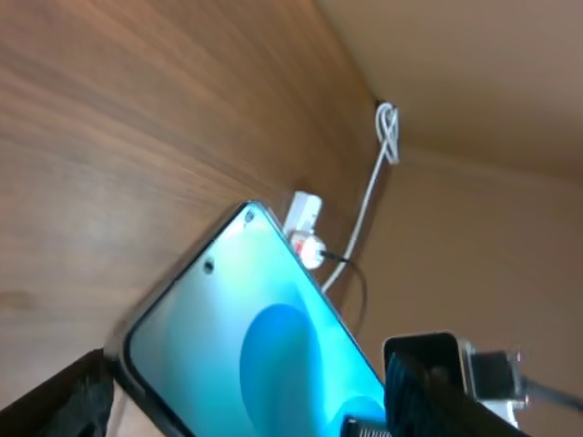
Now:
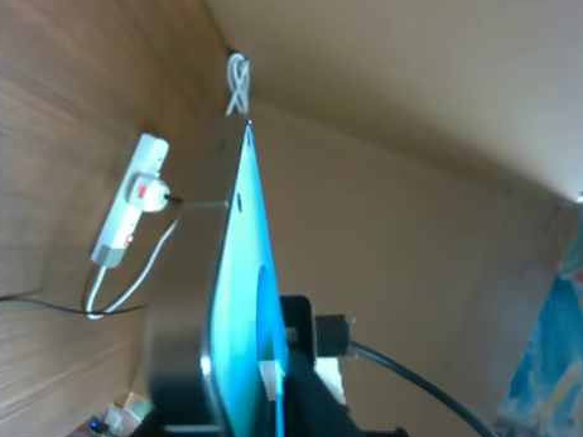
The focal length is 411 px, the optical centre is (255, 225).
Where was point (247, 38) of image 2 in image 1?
[396, 85]
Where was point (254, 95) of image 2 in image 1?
[404, 142]
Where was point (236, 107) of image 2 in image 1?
[386, 158]
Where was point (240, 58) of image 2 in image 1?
[388, 107]
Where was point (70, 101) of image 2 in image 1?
[232, 166]
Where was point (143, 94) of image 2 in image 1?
[296, 152]
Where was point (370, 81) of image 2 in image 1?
[551, 106]
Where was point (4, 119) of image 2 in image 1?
[178, 187]
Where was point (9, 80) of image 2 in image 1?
[183, 152]
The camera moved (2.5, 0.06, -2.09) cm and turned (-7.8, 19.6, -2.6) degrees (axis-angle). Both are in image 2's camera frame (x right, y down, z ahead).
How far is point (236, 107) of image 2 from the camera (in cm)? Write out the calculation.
Same point in image 1: (386, 158)
Lens distortion: small
Without the rotation = (386, 158) rotated by (7.8, -19.6, 2.6) degrees = (247, 106)
Parallax in x = 247 - 236 = 11 px
Pixels from centre = 247 - 255 = -8 px
Depth = (focal length * move right - pixels from centre * move ahead) / parallax = (411 * 2.5 - (-8) * (-2.09)) / 11 = (1027.5 - 16.72) / 11 = 1010.78 / 11 = 91.9 cm
